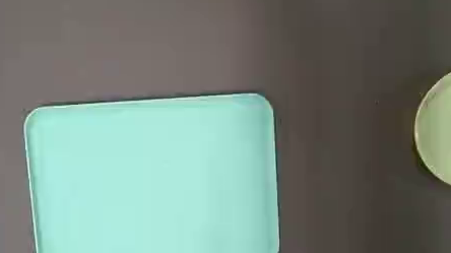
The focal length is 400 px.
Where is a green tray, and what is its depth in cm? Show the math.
Pixel: (146, 185)
Edge pixels: (30, 194), (275, 178)
Span in the image = sqrt((275 - 30)**2 + (194 - 178)**2) = 246 px
True span ~ 38.6 cm
Depth = focal length * true span / span in the image = 400 * 38.6 / 246 = 62.8 cm
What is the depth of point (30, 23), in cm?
59.8
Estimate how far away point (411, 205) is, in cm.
61.4
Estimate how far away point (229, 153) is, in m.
0.611
